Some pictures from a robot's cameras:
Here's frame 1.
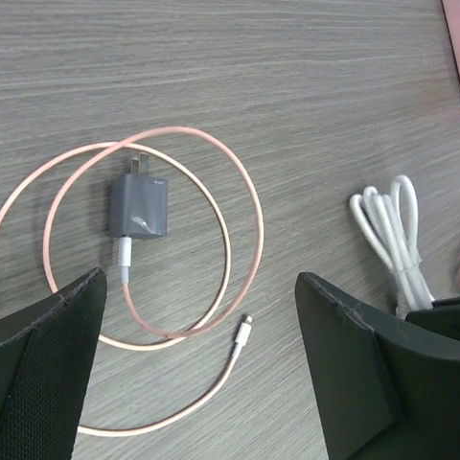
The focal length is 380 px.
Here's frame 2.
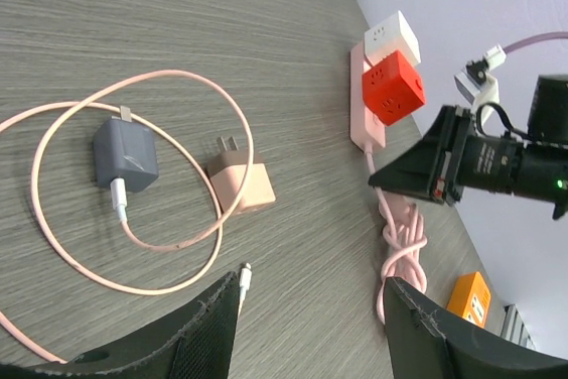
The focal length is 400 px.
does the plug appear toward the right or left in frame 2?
right

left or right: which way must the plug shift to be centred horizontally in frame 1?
right

